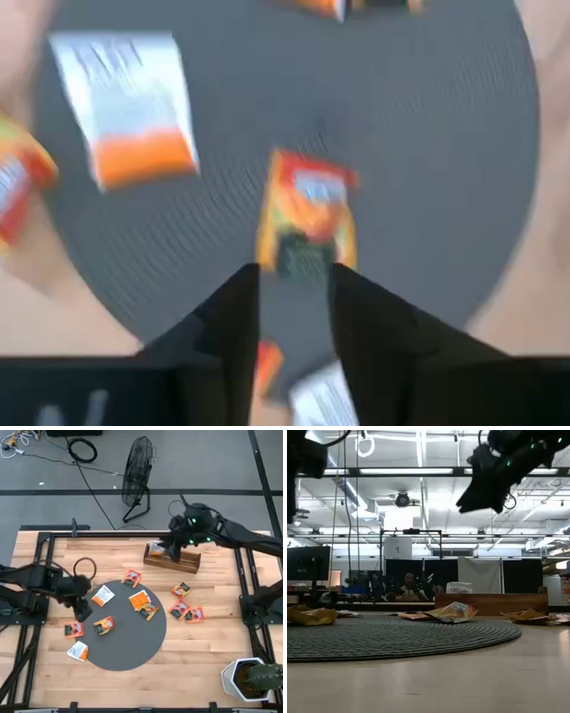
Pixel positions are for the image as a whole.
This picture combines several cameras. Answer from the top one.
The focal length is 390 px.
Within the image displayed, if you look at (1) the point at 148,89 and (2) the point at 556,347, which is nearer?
(1) the point at 148,89

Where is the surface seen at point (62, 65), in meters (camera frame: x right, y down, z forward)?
(-0.124, -0.083, 0.206)

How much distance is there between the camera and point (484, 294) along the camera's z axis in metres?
0.317

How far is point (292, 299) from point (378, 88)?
16.0cm

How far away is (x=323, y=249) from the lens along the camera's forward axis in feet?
0.850

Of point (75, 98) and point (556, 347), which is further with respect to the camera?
point (556, 347)

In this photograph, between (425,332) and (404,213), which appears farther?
(404,213)

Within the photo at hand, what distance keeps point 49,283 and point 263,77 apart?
18.1cm

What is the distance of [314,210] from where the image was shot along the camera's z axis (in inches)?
10.07

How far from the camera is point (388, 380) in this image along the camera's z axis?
2.67 inches

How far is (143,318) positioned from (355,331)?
182 mm

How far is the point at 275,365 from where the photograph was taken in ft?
0.842

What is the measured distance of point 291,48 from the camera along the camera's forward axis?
0.837 ft

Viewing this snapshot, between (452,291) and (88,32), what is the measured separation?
30.8cm

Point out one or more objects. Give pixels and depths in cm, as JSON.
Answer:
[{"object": "orange packet", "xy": [307, 213], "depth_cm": 25.5}]

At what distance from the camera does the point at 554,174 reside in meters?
0.340

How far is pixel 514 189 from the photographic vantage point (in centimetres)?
32.4

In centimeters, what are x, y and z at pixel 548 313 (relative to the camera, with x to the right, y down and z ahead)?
(22.7, 8.7, 34.4)
